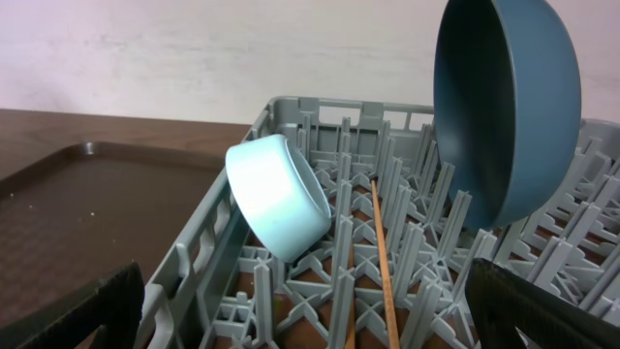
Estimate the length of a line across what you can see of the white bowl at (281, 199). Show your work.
Physical size: about 10.1 cm
Edge pixels: (250, 141), (306, 248)
Size in pixels = sqrt((306 - 250)^2 + (248 - 141)^2) = 121 px
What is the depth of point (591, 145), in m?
0.410
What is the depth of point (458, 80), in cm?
32.9
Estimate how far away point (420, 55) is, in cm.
54.1
